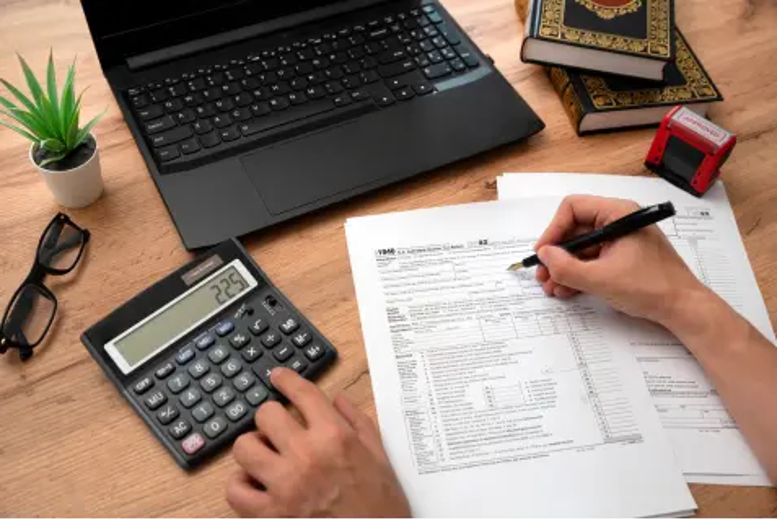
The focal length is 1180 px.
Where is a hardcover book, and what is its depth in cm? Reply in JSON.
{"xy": [634, 93], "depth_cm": 109.8}
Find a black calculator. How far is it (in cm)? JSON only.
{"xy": [206, 351], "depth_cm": 91.1}
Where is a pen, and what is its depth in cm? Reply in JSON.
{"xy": [608, 232], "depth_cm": 95.2}
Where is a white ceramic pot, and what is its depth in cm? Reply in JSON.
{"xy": [74, 181], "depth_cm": 97.8}
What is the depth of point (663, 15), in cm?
112.3
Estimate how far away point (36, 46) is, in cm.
112.4
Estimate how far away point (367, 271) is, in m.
0.982
